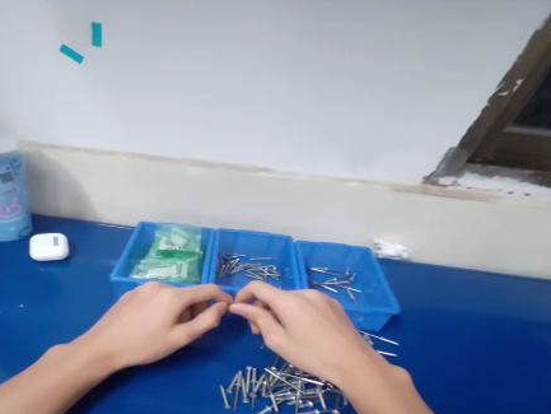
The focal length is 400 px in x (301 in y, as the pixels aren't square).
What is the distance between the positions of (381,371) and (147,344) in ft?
0.605

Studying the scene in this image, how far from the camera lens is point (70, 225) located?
1.857ft

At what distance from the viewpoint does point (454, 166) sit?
552 mm

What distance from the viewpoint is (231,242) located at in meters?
0.502

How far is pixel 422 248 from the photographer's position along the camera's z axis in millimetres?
603

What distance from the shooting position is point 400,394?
10.93 inches

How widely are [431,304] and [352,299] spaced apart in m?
0.179

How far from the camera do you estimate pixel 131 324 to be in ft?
0.927

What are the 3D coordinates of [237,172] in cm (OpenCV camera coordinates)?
(-4.9, -5.4, 53.2)

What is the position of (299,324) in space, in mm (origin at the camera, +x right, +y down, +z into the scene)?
(20, 120, 299)

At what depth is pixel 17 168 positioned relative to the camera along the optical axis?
43.3 cm

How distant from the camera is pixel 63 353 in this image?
268 mm

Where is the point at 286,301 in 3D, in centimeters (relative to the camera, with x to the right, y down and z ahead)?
(0.9, 9.9, 31.3)

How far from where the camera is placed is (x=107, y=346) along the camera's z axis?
10.60 inches

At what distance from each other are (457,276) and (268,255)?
0.277 m
